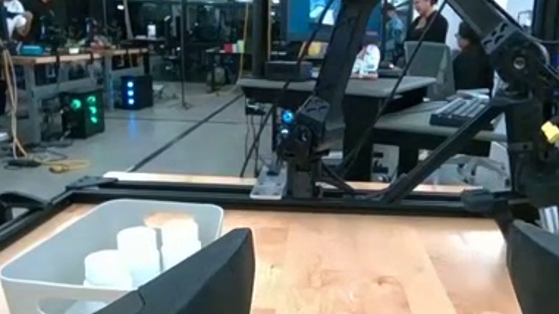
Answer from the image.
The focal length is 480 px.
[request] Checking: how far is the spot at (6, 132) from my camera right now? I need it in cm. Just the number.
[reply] 405.6
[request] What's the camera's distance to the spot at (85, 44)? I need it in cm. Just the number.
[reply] 479.0
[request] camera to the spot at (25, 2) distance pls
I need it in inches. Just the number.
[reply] 173.6
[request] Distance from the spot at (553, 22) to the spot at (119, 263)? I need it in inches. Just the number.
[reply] 27.1
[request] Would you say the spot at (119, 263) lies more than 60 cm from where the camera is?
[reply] no
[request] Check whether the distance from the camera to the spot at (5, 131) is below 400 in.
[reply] yes
